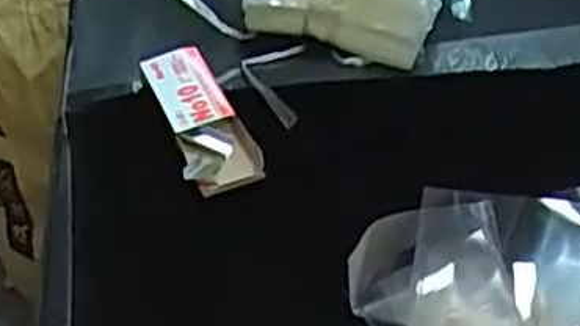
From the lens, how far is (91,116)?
0.428 metres

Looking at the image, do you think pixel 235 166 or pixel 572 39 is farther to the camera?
pixel 572 39

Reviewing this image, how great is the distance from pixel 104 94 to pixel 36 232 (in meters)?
0.631

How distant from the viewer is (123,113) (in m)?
0.435

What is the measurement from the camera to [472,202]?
12.28 inches

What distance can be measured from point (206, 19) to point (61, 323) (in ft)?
0.628

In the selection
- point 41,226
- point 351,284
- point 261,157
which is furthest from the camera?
point 41,226

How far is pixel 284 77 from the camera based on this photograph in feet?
1.513

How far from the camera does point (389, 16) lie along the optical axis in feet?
1.437

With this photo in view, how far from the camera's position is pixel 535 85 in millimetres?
455

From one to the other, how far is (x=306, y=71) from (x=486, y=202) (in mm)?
172

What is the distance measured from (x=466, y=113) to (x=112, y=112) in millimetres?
175

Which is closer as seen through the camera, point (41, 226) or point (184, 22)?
point (184, 22)

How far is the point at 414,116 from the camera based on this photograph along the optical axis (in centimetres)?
44.6

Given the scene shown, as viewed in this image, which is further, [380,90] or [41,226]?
[41,226]

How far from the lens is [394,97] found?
1.442ft

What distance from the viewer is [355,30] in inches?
17.77

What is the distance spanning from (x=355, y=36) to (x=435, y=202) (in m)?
0.164

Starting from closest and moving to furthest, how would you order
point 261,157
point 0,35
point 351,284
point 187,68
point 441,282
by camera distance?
point 441,282 → point 351,284 → point 261,157 → point 187,68 → point 0,35

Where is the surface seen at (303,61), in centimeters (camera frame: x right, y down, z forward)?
(0.7, -5.2, 46.5)

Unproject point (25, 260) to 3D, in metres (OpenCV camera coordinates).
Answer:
(-0.315, 0.116, 1.107)

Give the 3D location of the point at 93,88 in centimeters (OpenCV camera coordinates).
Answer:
(-9.5, -3.6, 44.3)

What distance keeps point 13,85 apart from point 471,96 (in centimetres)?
59.7
